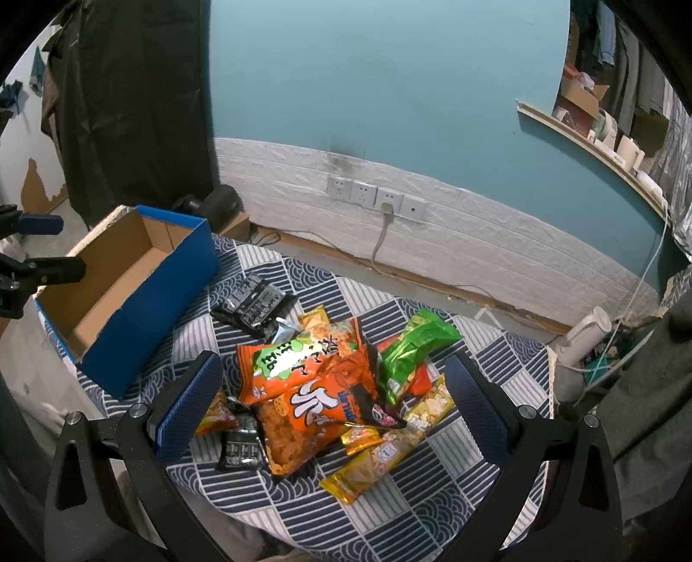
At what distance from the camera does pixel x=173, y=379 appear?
301 millimetres

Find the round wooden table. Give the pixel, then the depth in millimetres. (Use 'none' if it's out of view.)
none

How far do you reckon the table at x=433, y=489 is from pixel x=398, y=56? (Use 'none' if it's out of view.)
903 millimetres

